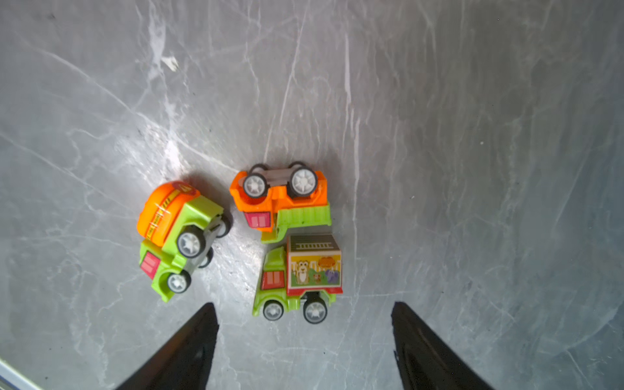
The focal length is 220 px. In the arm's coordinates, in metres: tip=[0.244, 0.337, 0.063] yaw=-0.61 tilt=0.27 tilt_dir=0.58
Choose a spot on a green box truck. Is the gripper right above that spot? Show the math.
Green box truck: pixel (296, 280)
Where the gripper would land: (302, 283)
Offset right in the image ≈ -0.003 m
Offset up in the image ≈ 0.002 m
Image right, in the arm's axes = (cos(yaw), sin(yaw)) = (cos(-0.61), sin(-0.61)) = (0.820, -0.573)
Image up, in the arm's axes = (-sin(yaw), cos(yaw)) = (0.573, 0.820)
Move = offset right × image right + offset up × image up = -0.003 × (0.820, -0.573) + 0.002 × (0.573, 0.820) = (-0.001, 0.003) m
Target = tip + move = (0.244, 0.337) + (-0.001, 0.003) = (0.243, 0.340) m
Distance to move = √((-0.001)² + 0.003²) = 0.003 m
Lined up (within 0.02 m)? 0.003 < 0.02, so yes
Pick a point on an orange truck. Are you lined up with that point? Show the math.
Orange truck: pixel (280, 199)
Where the gripper would land: (302, 283)
Offset right in the image ≈ -0.011 m
Offset up in the image ≈ 0.044 m
Image right, in the arm's axes = (cos(yaw), sin(yaw)) = (cos(-0.61), sin(-0.61)) = (0.820, -0.573)
Image up, in the arm's axes = (-sin(yaw), cos(yaw)) = (0.573, 0.820)
Move = offset right × image right + offset up × image up = -0.011 × (0.820, -0.573) + 0.044 × (0.573, 0.820) = (0.016, 0.042) m
Target = tip + move = (0.244, 0.337) + (0.016, 0.042) = (0.260, 0.379) m
Distance to move = √(0.016² + 0.042²) = 0.045 m
Lined up (within 0.02 m)? 0.045 ≥ 0.02, so no
